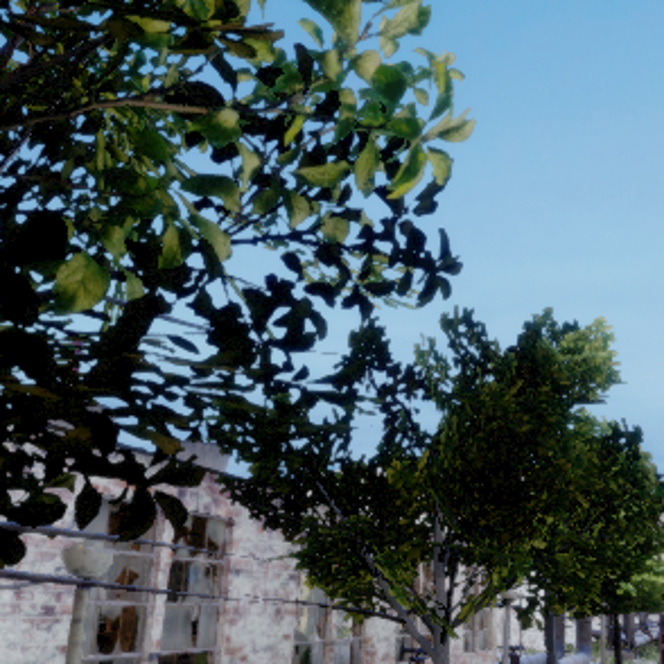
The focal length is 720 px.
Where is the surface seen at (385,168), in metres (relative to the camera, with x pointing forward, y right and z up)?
(3.45, 0.23, 0.72)

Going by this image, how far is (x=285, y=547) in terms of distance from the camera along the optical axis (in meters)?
14.6

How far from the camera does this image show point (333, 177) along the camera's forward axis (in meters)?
2.19

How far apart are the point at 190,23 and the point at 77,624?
3634 mm

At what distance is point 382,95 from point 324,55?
20 cm

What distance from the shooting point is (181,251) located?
7.40 feet

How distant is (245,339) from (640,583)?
28918 mm

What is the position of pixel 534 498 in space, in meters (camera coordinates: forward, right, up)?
(7.37, 2.06, -1.75)

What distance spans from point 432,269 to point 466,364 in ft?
20.3

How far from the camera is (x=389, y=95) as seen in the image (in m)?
2.06

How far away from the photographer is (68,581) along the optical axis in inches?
49.4

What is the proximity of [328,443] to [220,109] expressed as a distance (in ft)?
26.5

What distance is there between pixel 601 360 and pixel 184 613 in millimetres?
20552

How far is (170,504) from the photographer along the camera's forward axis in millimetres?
2226

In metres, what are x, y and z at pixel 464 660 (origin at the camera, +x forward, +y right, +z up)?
(24.23, 4.58, -11.57)

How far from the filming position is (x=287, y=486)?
10051 mm

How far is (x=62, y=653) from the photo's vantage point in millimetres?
9244

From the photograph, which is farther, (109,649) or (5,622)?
(109,649)

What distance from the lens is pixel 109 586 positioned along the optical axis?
1.26 m
